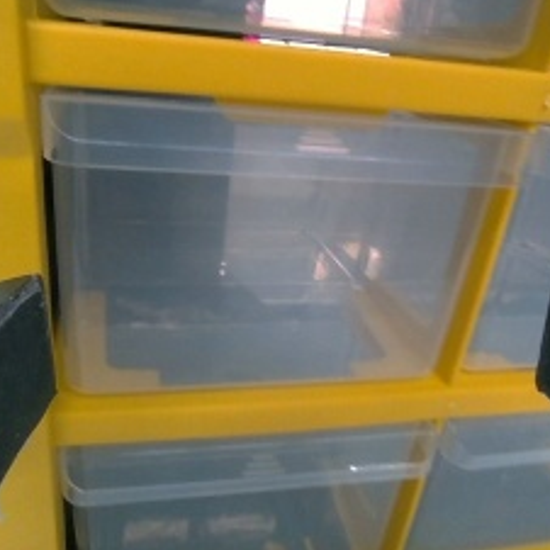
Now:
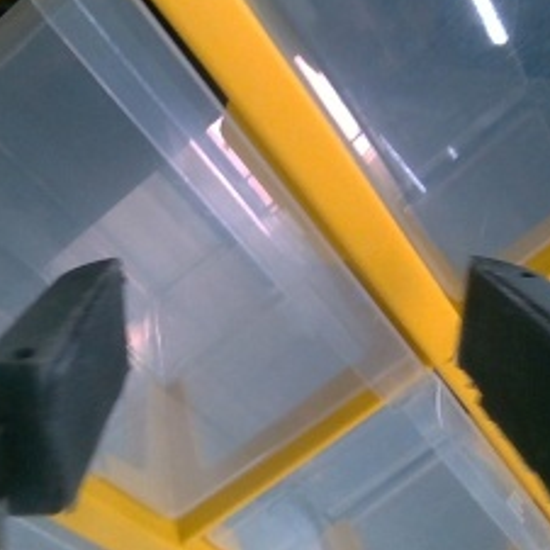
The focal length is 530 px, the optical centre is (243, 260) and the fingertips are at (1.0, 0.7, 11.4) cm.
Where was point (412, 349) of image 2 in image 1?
[506, 126]
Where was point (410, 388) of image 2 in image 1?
[527, 156]
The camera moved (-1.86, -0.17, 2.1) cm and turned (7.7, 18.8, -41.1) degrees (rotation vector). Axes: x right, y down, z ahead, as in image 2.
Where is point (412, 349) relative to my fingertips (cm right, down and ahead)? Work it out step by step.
Match in image 1: (506, 126)
Lens distortion: small
With the camera's turn undone = (506, 126) rotated by (-7.7, -18.8, 41.1) degrees = (322, 331)
Disparity in x = 322 - 412 = -90 px
Pixels from centre = 322 - 243 = 79 px
Depth = (focal length · move right - pixels from centre · move ahead) / disparity = (530 · (-1.86) - 79 · 2.1) / (-90) = (-985.8 - 165.9) / (-90) = -1151.7 / (-90) = 12.8 cm
Right of the camera = (x - centre x) · depth / focal length = (412 - 243) · 12.8 / 530 = 4.1 cm
Down from the camera = (y - centre y) · depth / focal length = (349 - 260) · 12.8 / 530 = 2.1 cm
From the fingertips = (right, down, depth) - fingertips = (4.1, 2.1, 12.8) - (1.0, 0.7, 11.4) = (3.1, 1.4, 1.4) cm
Between the fingers? maybe
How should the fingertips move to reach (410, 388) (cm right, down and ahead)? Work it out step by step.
Match in image 1: (527, 156)
Lens distortion: small
With the camera's turn undone = (527, 156) rotated by (-7.7, -18.8, 41.1) degrees = (319, 363)
Disparity in x = 319 - 410 = -91 px
Pixels from centre = 319 - 243 = 76 px
Depth = (focal length · move right - pixels from centre · move ahead) / disparity = (530 · (-1.86) - 76 · 2.1) / (-91) = (-985.8 - 159.6) / (-91) = -1145.4 / (-91) = 12.6 cm
Right of the camera = (x - centre x) · depth / focal length = (410 - 243) · 12.6 / 530 = 4.0 cm
Down from the camera = (y - centre y) · depth / focal length = (388 - 260) · 12.6 / 530 = 3.0 cm
From the fingertips = (right, down, depth) - fingertips = (4.0, 3.0, 12.6) - (1.0, 0.7, 11.4) = (3.0, 2.3, 1.2) cm
Between the fingers? no
